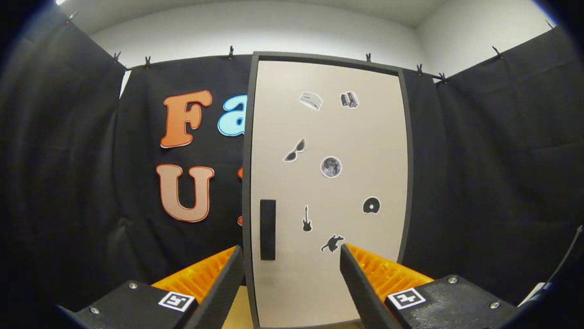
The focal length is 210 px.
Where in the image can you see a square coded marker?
[176,302]

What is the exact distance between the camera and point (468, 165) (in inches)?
33.88

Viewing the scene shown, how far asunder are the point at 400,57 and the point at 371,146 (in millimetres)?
1418

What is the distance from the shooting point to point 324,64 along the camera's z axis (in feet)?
1.365

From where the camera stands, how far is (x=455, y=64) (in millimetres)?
1050

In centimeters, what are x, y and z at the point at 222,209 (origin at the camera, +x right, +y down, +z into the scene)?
(-30.0, 22.4, 86.4)

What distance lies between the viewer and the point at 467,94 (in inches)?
33.06

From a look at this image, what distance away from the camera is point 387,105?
1.385 ft

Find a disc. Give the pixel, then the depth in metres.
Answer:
[371,205], 0.406 metres

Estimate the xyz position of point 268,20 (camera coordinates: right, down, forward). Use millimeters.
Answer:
(-165, -1150, 1155)

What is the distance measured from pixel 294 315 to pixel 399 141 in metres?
0.532

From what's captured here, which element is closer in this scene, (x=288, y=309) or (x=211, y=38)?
(x=288, y=309)

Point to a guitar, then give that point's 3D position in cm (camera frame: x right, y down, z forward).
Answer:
(306, 221), at (2.8, 12.6, 39.6)

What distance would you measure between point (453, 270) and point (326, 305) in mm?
997

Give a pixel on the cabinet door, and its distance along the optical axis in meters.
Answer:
(326, 190), 0.401 meters

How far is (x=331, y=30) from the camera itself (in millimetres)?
1234

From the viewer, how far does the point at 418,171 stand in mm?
1023

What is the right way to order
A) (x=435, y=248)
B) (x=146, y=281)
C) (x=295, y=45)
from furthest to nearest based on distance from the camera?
(x=295, y=45) → (x=435, y=248) → (x=146, y=281)

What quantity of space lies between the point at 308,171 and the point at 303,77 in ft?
0.729

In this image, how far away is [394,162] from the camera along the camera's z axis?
1.363ft

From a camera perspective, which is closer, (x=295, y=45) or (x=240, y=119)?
(x=240, y=119)
